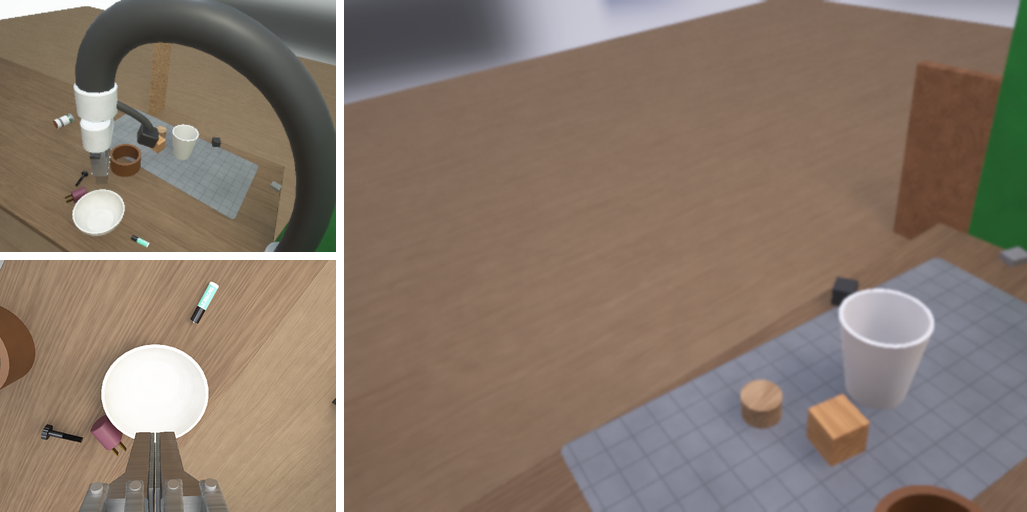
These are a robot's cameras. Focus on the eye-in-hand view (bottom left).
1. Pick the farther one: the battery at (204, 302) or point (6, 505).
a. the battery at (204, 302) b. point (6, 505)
b. point (6, 505)
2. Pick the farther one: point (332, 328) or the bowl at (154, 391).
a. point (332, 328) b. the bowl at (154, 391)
a. point (332, 328)
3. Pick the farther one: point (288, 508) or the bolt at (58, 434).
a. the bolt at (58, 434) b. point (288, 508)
b. point (288, 508)
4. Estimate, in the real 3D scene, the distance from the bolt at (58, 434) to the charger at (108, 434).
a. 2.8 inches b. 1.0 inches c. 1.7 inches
a. 2.8 inches
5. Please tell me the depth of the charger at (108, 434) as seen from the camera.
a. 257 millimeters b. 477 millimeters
a. 257 millimeters
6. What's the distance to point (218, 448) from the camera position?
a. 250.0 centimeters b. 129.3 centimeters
b. 129.3 centimeters
